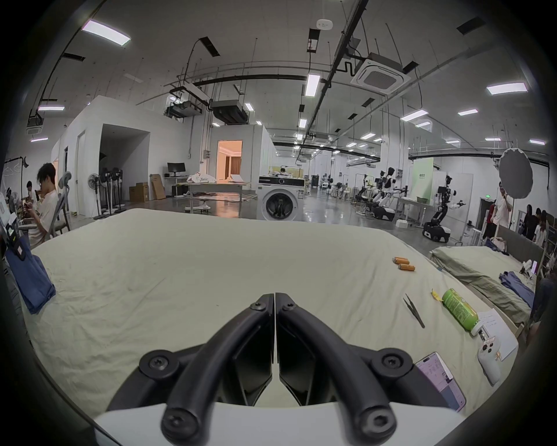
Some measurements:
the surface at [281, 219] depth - 2.18 meters.
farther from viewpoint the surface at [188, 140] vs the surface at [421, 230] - The surface at [188, 140].
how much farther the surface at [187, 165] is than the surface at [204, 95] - 2.13 meters.
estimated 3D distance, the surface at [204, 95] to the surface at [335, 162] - 6.43 meters.
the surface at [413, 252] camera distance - 0.66 meters.
